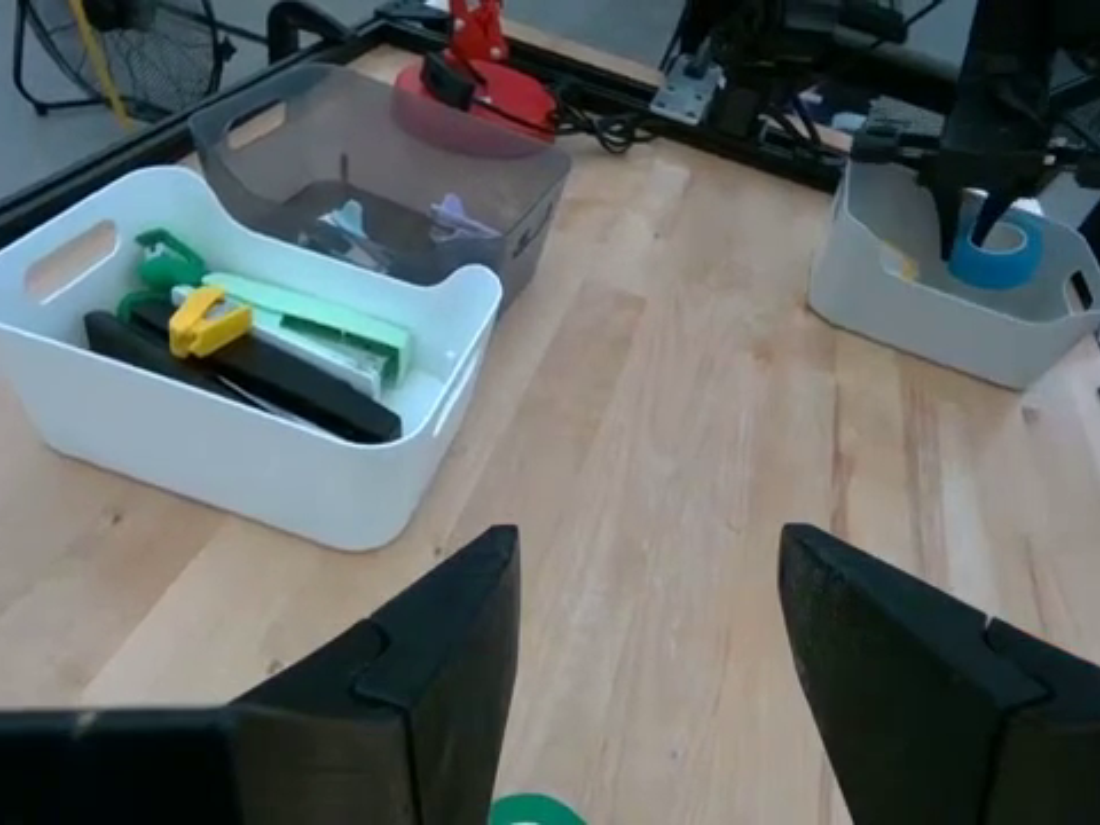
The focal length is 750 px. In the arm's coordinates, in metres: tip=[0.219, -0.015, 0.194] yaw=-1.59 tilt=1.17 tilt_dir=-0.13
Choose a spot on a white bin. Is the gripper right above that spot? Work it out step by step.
White bin: pixel (248, 461)
Going straight down, the gripper lands: below the picture
Gap right in the picture ≈ -0.109 m
Gap up in the picture ≈ 0.138 m
Picture right, in the arm's axes = (cos(yaw), sin(yaw)) = (cos(-1.59), sin(-1.59)) = (-0.019, -1.000)
Picture up, in the arm's axes = (-sin(yaw), cos(yaw)) = (1.000, -0.019)
Move = gap right × picture right + gap up × picture up = -0.109 × (-0.019, -1.000) + 0.138 × (1.000, -0.019) = (0.140, 0.106) m
Goal = tip + move = (0.219, -0.015) + (0.140, 0.106) = (0.359, 0.091) m
Distance to move = √(0.140² + 0.106²) = 0.176 m
Lined up (within 0.02 m)? 0.176 ≥ 0.02, so no
